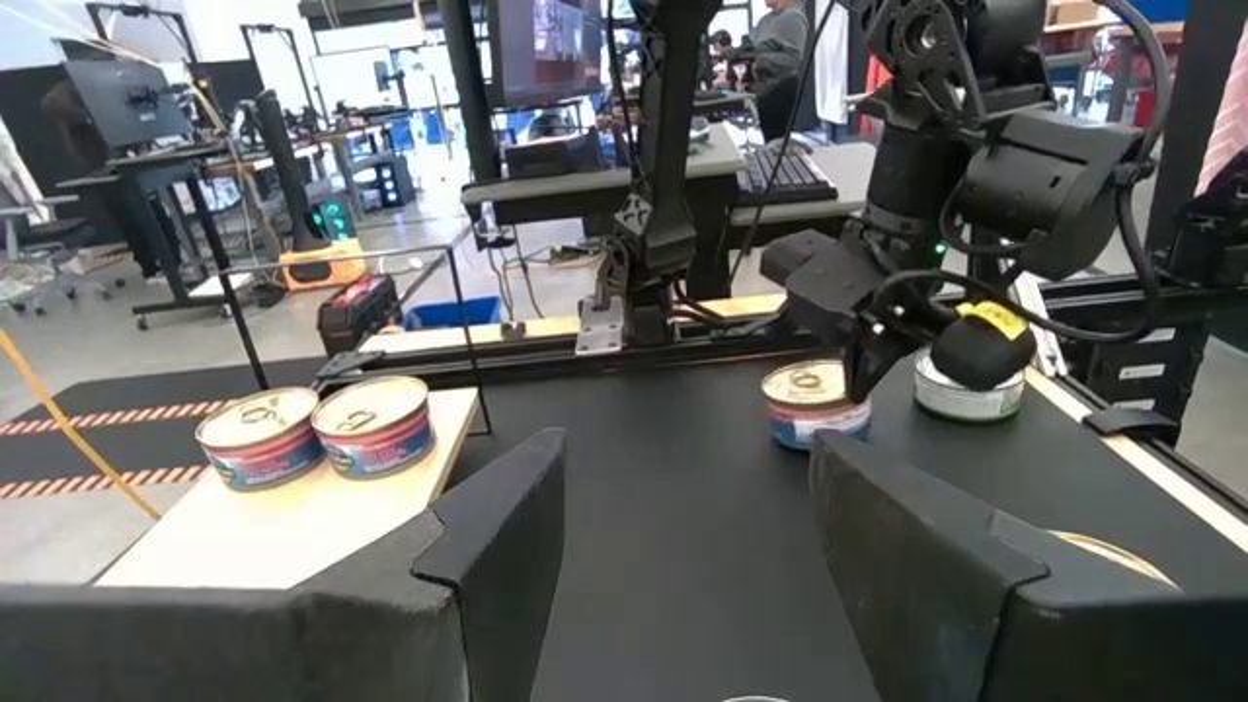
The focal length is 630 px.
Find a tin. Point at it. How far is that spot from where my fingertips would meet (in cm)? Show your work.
Where the fingertips would meet: at (687, 467), depth ≈ 11.0 cm
Tin: at (371, 420), depth ≈ 46.5 cm
Forward = object depth − fingertip depth = 46.5 − 11.0 = 35.5 cm
Right of the fingertips ≈ -20.0 cm
Down from the fingertips ≈ 2.7 cm
Straight-line distance = √(forward² + right² + down²) = √(35.5² + (-20.0)² + 2.7²) = 40.8 cm
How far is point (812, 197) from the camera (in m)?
1.021
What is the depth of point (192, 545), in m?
0.419
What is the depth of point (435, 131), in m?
4.636
